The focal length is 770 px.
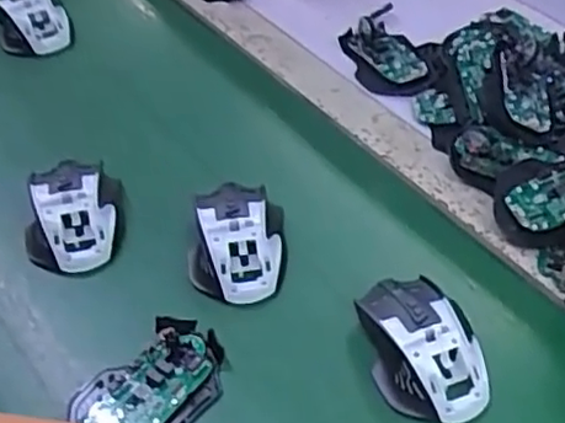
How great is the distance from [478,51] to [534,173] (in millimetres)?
160

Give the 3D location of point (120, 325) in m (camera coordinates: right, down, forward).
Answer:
(-0.113, 0.080, 0.550)

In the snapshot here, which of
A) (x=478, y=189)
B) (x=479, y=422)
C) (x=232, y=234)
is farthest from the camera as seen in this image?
(x=478, y=189)

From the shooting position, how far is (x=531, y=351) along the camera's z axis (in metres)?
0.525

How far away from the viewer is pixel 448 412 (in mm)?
493

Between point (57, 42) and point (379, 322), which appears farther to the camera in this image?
point (57, 42)

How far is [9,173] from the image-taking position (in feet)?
2.194

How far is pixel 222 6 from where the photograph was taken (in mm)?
843

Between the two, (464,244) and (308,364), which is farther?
(464,244)

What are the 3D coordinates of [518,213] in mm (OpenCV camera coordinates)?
(183, 1, 590)

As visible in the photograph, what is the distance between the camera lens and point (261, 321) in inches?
21.83

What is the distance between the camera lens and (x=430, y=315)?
50.9cm

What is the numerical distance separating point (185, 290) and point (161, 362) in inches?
2.56

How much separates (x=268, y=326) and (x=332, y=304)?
48 mm

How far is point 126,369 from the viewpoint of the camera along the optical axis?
1.715 ft

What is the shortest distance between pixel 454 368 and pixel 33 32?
0.549 meters

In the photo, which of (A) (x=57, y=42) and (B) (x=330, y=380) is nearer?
(B) (x=330, y=380)

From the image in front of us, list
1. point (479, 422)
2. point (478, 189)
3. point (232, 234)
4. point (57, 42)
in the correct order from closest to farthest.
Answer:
point (479, 422) < point (232, 234) < point (478, 189) < point (57, 42)

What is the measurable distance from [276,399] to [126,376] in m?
0.101

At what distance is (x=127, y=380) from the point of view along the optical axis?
52.0 cm

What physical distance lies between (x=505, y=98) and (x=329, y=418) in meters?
0.314

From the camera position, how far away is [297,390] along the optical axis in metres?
0.520

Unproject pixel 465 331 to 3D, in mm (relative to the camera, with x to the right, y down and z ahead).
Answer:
(123, 80, 511)
